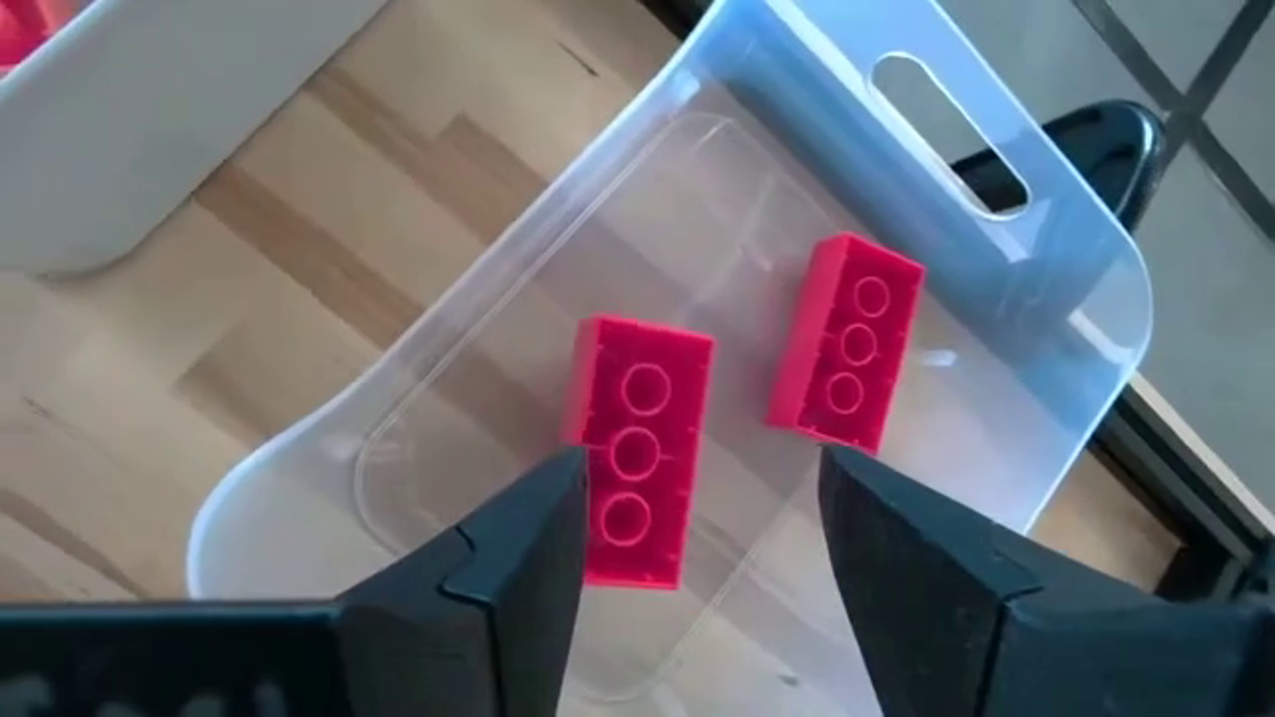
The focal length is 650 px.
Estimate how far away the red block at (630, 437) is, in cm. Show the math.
Actual size ≈ 6.5 cm
Opposite edges: (610, 585), (647, 322)
Size in pixels = √((647 - 610)² + (585 - 322)²) = 266 px
Distance = focal length × actual size / size in pixels = 650 × 6.5 / 266 = 15.9 cm
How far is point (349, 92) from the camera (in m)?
0.188
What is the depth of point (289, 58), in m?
0.167
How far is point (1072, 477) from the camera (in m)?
0.258
